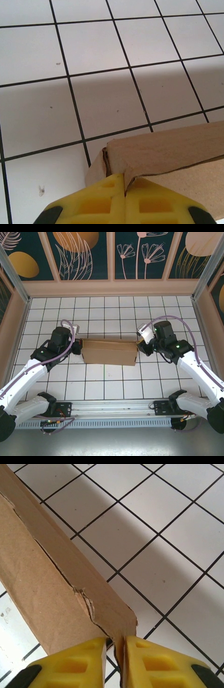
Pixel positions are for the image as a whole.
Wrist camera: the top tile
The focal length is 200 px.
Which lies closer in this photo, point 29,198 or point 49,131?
point 29,198

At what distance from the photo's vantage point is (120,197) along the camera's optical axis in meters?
0.070

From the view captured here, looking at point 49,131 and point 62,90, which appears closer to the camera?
point 49,131

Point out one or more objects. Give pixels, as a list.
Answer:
- paper box (202, 156)

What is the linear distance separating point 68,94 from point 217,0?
39.5 centimetres

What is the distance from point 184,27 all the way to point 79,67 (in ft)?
0.742

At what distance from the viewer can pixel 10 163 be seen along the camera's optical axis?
0.808 ft

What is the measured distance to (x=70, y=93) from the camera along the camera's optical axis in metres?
0.292

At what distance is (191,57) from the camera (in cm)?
35.9

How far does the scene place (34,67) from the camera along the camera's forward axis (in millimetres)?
296

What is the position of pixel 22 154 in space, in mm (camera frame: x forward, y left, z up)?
(252, 111, -53)

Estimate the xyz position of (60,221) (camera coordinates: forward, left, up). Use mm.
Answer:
(58, 15, -31)

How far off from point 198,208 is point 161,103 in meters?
0.260

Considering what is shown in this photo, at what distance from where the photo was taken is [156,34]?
36.3cm

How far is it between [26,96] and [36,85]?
0.071 feet

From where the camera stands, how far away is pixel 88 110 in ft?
0.944

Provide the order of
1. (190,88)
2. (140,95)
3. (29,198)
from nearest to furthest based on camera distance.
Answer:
1. (29,198)
2. (140,95)
3. (190,88)

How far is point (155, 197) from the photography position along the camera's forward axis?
7.1 centimetres
